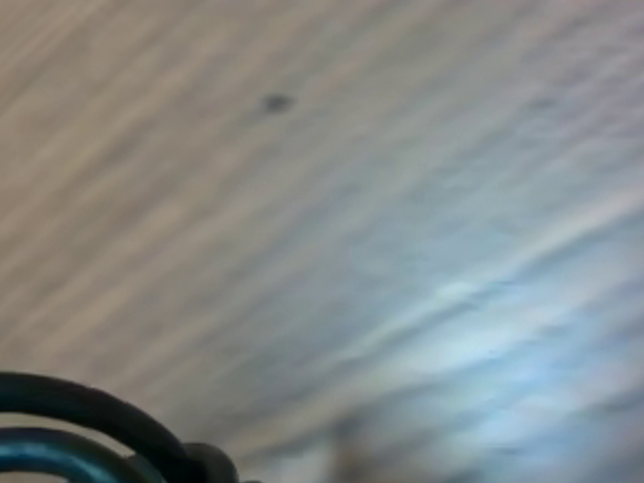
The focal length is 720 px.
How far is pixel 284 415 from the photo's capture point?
0.490 feet

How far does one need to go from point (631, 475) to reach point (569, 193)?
0.165 feet

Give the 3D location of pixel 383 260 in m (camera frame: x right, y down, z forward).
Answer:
(0.012, 0.004, 0.150)

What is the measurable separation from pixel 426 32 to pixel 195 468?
108 millimetres

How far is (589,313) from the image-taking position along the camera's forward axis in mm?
135

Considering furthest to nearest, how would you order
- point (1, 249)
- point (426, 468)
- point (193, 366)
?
1. point (1, 249)
2. point (193, 366)
3. point (426, 468)

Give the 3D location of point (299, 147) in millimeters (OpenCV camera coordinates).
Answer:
(-5, -21, 162)

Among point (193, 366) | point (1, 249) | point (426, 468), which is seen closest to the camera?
point (426, 468)

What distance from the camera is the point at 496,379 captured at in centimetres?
13.8

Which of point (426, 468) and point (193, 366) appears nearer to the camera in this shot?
point (426, 468)

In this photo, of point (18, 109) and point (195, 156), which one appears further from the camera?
point (18, 109)

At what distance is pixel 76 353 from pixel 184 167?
0.053 m

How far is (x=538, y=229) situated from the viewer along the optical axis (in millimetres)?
142

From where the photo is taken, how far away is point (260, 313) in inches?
6.16

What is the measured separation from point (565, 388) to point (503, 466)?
0.058ft

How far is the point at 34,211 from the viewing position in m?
0.185

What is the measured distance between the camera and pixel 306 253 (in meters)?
0.156

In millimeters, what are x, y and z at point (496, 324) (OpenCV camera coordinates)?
(32, 16, 140)

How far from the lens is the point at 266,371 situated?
6.01 inches

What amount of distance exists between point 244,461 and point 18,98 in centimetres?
12.1

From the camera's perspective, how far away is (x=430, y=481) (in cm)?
13.7

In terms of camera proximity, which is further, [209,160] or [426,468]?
[209,160]
